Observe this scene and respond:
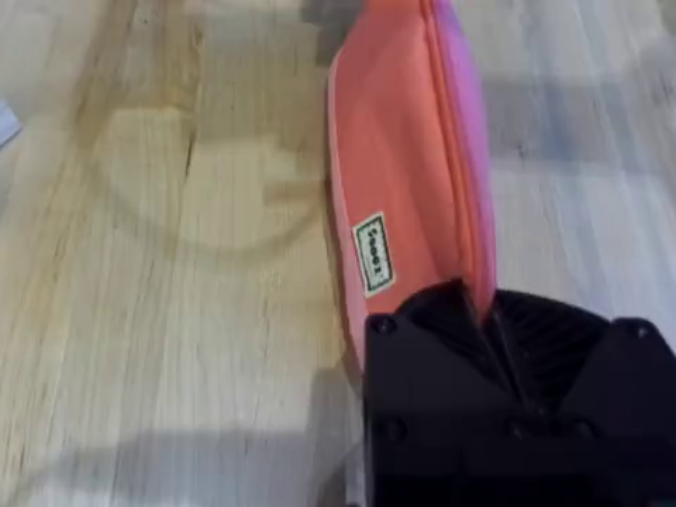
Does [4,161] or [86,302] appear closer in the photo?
[86,302]

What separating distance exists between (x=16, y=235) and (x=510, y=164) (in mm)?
293

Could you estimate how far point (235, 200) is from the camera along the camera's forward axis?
11.79 inches

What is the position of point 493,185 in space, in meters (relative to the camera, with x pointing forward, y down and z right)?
(0.325, -0.044, 0.099)

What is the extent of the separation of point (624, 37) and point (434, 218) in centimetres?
30.7

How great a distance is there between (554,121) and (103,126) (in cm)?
29.2

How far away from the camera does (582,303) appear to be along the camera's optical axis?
0.30 metres

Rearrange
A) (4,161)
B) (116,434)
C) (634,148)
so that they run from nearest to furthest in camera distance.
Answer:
(116,434) < (4,161) < (634,148)

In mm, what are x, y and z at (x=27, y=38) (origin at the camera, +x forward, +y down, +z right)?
(330, -134, -194)

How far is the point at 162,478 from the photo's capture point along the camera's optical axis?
23.8cm

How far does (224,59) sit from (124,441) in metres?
0.24

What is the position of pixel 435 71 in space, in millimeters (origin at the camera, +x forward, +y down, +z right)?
(209, -74, 40)

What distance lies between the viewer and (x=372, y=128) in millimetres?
236

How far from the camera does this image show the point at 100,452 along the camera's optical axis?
24.0cm

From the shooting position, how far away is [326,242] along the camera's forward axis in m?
0.29

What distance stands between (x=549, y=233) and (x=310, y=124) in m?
0.17

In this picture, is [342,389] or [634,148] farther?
[634,148]

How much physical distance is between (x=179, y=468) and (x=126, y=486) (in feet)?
0.08

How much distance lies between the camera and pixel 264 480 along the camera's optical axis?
0.24 metres

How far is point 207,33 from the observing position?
0.35 meters

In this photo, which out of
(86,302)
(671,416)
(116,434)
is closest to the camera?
(671,416)

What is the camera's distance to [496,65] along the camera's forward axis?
36.7 cm

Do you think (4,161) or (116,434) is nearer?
(116,434)
